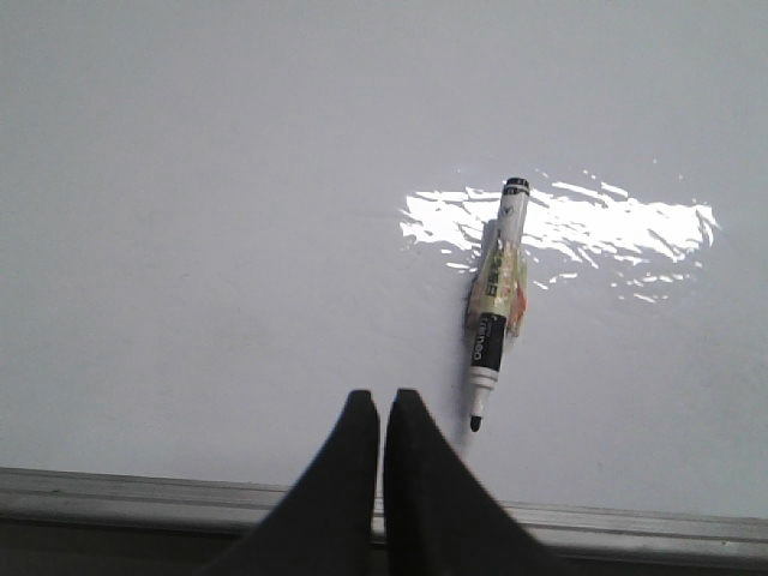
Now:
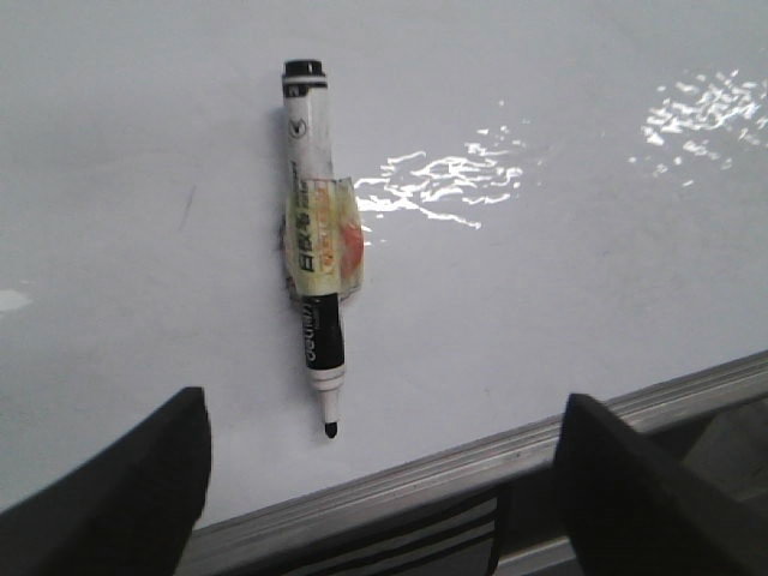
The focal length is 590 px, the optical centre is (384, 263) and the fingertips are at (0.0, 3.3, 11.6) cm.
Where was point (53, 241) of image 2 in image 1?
[329, 252]
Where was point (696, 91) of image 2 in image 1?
out of view
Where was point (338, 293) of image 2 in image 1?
[506, 320]
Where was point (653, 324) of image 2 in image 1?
[748, 459]
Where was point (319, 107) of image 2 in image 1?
[523, 203]
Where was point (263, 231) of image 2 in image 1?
[458, 284]
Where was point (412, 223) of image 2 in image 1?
[562, 312]
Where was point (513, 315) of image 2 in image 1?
[629, 406]
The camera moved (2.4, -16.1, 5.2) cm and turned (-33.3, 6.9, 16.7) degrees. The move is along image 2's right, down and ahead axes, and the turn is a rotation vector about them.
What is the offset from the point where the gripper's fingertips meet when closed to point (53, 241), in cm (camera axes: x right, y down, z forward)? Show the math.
Match in image 1: (329, 252)
Lens distortion: small
Without the rotation = (329, 252) rotated by (33.3, -6.9, -16.7) degrees = (177, -105)
Disparity in y = -105 - 241 = -346 px
Pixels from centre = -105 - 263 = -368 px
Depth = (focal length * move down - pixels from centre * move ahead) / disparity = (590 * (-16.1) - (-368) * 5.2) / (-346) = (-9499 - (-1913.6)) / (-346) = -7585.4 / (-346) = 21.9 cm
Right of the camera = (x - centre x) * depth / focal length = (53 - 384) * 21.9 / 590 = -12.3 cm
Down from the camera = (y - centre y) * depth / focal length = (241 - 263) * 21.9 / 590 = -0.8 cm
From the fingertips = (right, down, depth) - fingertips = (-12.3, -0.8, 21.9) - (0.0, 3.3, 11.6) = (-12.3, -4.1, 10.3) cm
Would closing now pinch that exact spot? no
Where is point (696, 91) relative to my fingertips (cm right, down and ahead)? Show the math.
Match in image 1: out of view, so can't triangulate
Depth by eye ~ 24.6 cm
Right of the camera ~ 12.8 cm
Down from the camera ~ -7.1 cm
From the fingertips = (right, down, depth) - fingertips = (12.8, -7.1, 24.6) - (0.0, 3.3, 11.6) = (12.8, -10.4, 13.0) cm
Would closing now pinch that exact spot? no
